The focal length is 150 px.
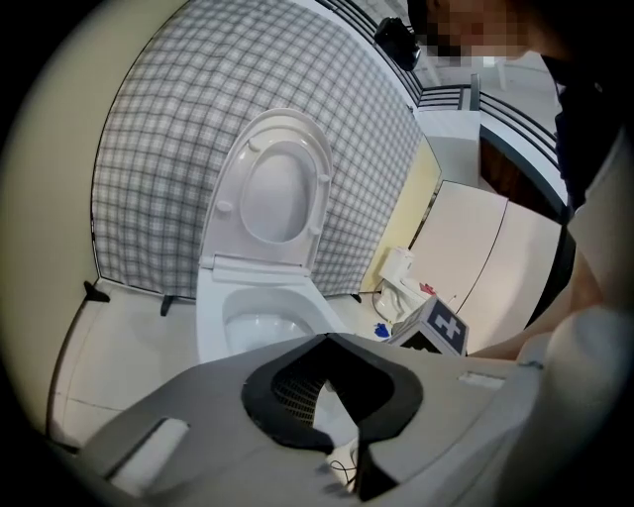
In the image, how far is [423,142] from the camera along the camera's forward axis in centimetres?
104.4

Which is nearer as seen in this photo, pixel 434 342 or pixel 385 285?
pixel 434 342

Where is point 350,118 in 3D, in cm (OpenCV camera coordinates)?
(16.8, -75.1, 64.5)

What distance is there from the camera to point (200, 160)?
1.456ft

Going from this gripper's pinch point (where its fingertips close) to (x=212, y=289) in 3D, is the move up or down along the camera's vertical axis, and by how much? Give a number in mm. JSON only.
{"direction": "down", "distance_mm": 32}

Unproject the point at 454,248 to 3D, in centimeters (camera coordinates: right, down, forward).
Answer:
(154.9, -7.8, 138.4)

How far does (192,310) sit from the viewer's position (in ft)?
2.08

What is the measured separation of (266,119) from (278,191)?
238mm

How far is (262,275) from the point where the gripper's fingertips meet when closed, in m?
0.38

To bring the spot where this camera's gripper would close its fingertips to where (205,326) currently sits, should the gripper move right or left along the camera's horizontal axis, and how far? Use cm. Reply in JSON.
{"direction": "left", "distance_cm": 22.0}

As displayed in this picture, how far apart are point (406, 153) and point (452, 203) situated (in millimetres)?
1024

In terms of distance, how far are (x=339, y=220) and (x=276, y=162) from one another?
1.860 ft

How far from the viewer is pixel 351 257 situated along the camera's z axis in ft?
3.87

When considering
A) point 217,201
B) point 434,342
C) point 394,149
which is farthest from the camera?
point 394,149

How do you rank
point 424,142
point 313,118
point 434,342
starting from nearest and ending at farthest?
1. point 434,342
2. point 313,118
3. point 424,142

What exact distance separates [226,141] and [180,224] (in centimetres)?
39.9

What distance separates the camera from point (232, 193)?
345mm

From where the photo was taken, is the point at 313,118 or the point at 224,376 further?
the point at 313,118

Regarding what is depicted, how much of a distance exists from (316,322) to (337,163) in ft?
2.54

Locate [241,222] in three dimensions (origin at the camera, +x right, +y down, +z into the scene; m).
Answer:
(-0.215, -0.090, 0.380)

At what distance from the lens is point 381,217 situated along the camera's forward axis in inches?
45.86

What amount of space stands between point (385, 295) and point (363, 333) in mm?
550

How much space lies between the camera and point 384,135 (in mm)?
810

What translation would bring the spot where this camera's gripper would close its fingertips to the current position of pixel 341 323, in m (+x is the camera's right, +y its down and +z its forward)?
(0.053, 0.139, 0.285)

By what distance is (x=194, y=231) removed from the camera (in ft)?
1.79

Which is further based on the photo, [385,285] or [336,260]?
[385,285]

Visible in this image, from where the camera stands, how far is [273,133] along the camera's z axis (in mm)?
351
